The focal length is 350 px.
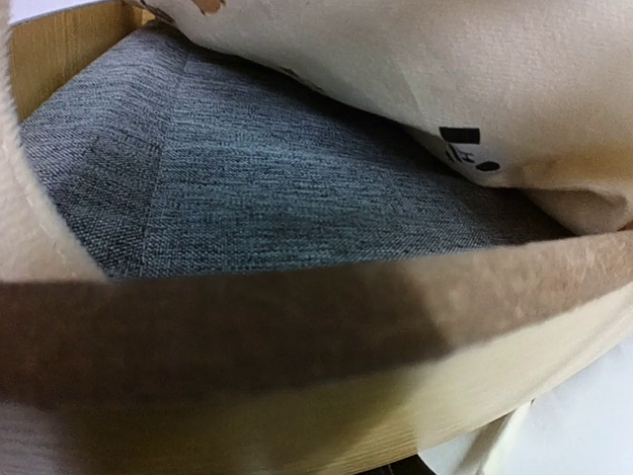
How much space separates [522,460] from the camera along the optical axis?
0.10 metres

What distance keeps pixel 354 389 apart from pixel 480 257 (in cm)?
2.5

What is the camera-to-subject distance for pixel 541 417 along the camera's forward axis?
11.8cm

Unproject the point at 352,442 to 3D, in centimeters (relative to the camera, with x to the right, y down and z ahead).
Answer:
(0.6, 3.5, 5.2)

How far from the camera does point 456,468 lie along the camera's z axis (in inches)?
4.03

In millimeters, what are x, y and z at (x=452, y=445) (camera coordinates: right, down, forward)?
(52, 79, 108)

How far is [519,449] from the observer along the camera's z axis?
10.6 cm

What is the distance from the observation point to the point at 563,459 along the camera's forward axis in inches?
3.98

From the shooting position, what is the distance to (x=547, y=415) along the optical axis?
11.8cm

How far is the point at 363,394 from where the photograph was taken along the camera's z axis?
0.04 m

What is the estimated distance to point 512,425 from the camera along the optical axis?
0.11 metres

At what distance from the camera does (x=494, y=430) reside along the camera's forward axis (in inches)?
4.38

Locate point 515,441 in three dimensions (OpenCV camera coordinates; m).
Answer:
(0.083, 0.084, 0.109)
